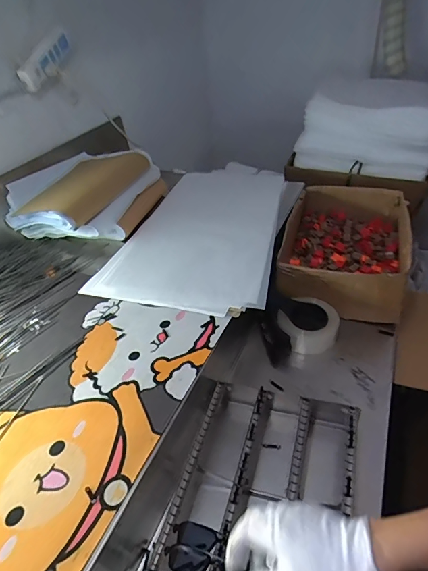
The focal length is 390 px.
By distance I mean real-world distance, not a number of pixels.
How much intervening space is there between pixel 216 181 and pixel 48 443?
1155 millimetres

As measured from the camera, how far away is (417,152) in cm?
122.0

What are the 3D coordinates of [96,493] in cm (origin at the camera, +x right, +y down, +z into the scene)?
(-14.7, 26.0, 48.8)

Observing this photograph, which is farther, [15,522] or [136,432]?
[136,432]

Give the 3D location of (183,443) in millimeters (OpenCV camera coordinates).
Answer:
(-48, 253, 624)

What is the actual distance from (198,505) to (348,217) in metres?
0.905

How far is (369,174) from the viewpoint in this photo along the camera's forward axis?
1.301m

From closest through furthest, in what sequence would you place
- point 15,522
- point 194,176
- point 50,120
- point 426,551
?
point 426,551 → point 15,522 → point 50,120 → point 194,176

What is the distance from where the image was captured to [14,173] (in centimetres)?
98.2

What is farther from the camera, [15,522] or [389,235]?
[389,235]

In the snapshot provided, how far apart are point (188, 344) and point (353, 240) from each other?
25.87 inches

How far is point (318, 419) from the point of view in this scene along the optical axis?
0.693 m

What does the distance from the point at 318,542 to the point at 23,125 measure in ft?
3.523

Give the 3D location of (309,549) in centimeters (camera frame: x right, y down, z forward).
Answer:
(8.9, 24.7, 36.5)

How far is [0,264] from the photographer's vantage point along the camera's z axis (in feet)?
2.873

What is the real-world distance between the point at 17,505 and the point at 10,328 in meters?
0.359

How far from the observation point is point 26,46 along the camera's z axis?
955 mm

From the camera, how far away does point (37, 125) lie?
102.2cm

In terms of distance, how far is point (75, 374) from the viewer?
2.121 ft

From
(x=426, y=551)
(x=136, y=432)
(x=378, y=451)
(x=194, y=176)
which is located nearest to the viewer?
(x=426, y=551)

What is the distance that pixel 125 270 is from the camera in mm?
868

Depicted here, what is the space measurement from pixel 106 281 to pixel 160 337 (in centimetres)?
21.7

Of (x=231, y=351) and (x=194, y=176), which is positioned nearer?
(x=231, y=351)
